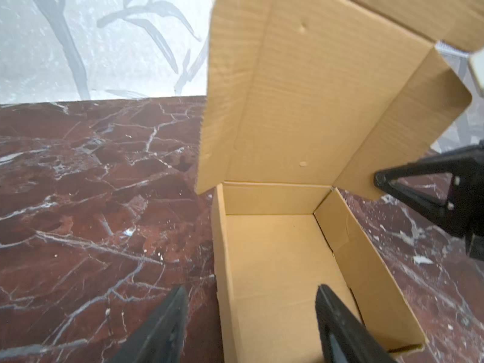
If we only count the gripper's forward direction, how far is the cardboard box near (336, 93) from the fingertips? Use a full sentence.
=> Counting only the direction the gripper points, the cardboard box near (336, 93) is ahead of the jaw tips by 0.113 m.
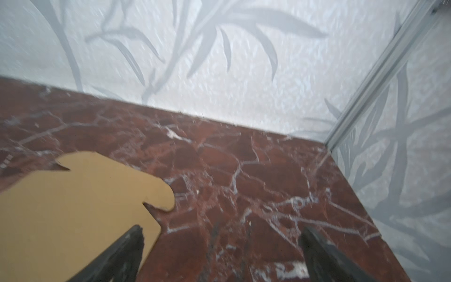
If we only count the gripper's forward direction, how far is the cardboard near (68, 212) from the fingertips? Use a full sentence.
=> Counting only the direction the gripper points, the cardboard near (68, 212) is ahead of the jaw tips by 0.097 m.
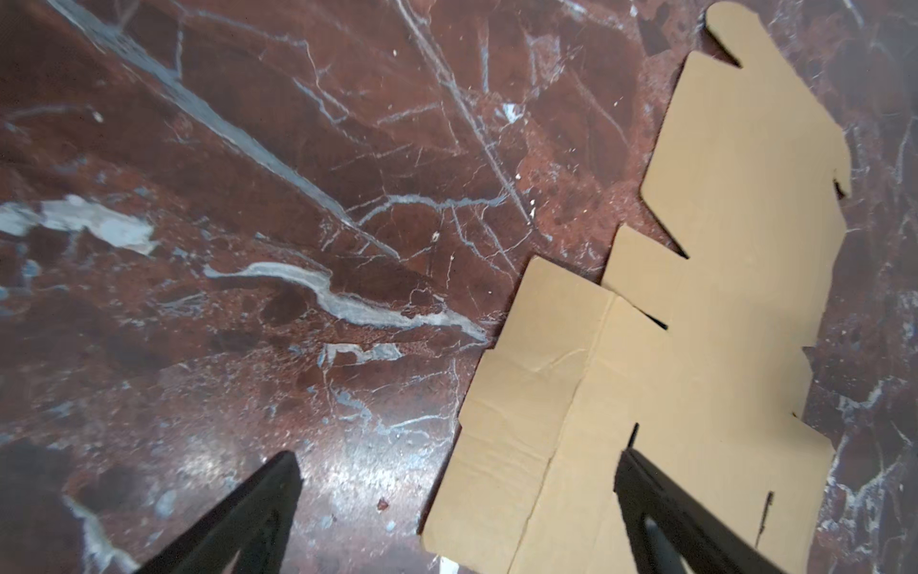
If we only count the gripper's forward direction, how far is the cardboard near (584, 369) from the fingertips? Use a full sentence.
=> Counting only the direction the gripper points, the cardboard near (584, 369) is ahead of the jaw tips by 0.080 m.
